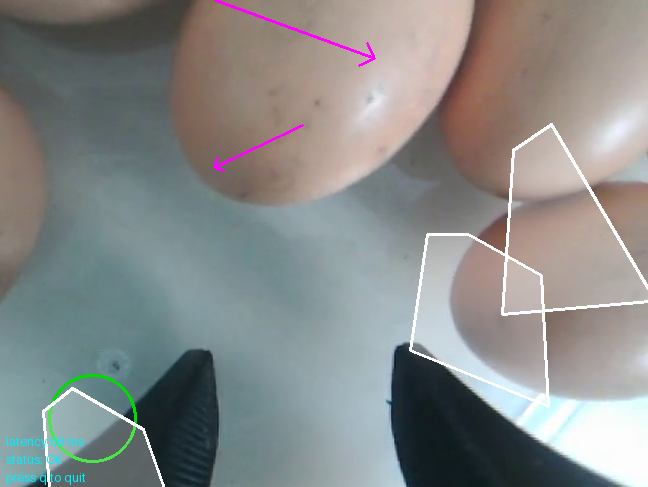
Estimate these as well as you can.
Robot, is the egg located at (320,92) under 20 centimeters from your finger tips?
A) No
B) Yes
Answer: B
